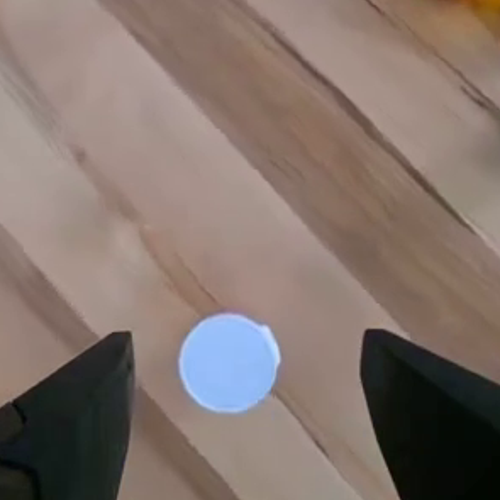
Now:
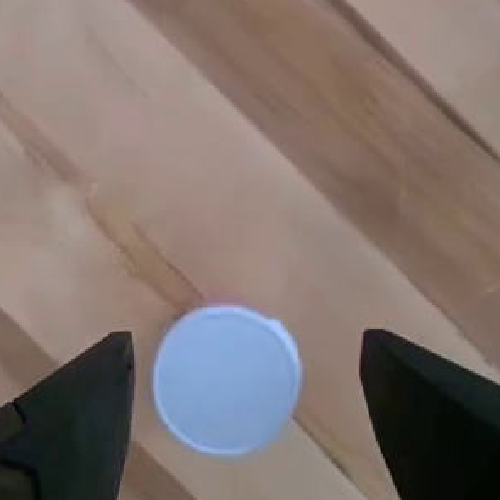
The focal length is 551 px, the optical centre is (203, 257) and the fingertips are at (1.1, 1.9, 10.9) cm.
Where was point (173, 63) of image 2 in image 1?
[212, 137]
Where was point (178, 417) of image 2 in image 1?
[197, 389]
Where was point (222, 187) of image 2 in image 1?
[243, 229]
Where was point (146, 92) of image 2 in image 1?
[191, 157]
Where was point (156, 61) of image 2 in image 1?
[199, 135]
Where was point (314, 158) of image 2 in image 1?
[314, 212]
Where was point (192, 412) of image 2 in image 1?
[206, 385]
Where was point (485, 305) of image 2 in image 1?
[444, 332]
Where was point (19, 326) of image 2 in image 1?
[86, 325]
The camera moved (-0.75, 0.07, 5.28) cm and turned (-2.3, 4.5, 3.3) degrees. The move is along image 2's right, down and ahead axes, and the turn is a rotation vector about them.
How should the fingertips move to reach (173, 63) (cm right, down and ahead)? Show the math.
Match in image 1: (212, 137)
Lens distortion: small
Without the rotation = (212, 137) rotated by (2.3, -4.5, -3.3) degrees = (161, 114)
Parallax in y = 114 − 63 = 51 px
Pixels from centre = 114 − 257 = -143 px
Depth = (focal length × move down − pixels from centre × move ahead) / parallax = (551 × 0.07 − (-143) × 5.28) / 51 = (38.57 − (-755.04)) / 51 = 793.61 / 51 = 15.6 cm
Right of the camera = (x − centre x) × depth / focal length = (173 − 203) × 15.6 / 551 = -0.8 cm
Down from the camera = (y − centre y) × depth / focal length = (63 − 257) × 15.6 / 551 = -5.5 cm
Offset = (right, down, depth) − fingertips = (-0.8, -5.5, 15.6) − (1.1, 1.9, 10.9) = (-1.9, -7.4, 4.7) cm
Is that point where the fingertips would close? no
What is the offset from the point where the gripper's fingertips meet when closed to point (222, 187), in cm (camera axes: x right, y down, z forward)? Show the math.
Match in image 1: (243, 229)
Lens distortion: small
Without the rotation = (243, 229) rotated by (2.3, -4.5, -3.3) degrees = (197, 206)
Parallax in x = 197 − 222 = -25 px
Pixels from centre = 197 − 203 = -6 px
Depth = (focal length × move right − pixels from centre × move ahead) / parallax = (551 × (-0.75) − (-6) × 5.28) / (-25) = (-413.25 − (-31.68)) / (-25) = -381.57 / (-25) = 15.3 cm
Right of the camera = (x − centre x) × depth / focal length = (222 − 203) × 15.3 / 551 = 0.5 cm
Down from the camera = (y − centre y) × depth / focal length = (187 − 257) × 15.3 / 551 = -1.9 cm
Offset = (right, down, depth) − fingertips = (0.5, -1.9, 15.3) − (1.1, 1.9, 10.9) = (-0.6, -3.8, 4.4) cm
Is that point where the fingertips would close? no
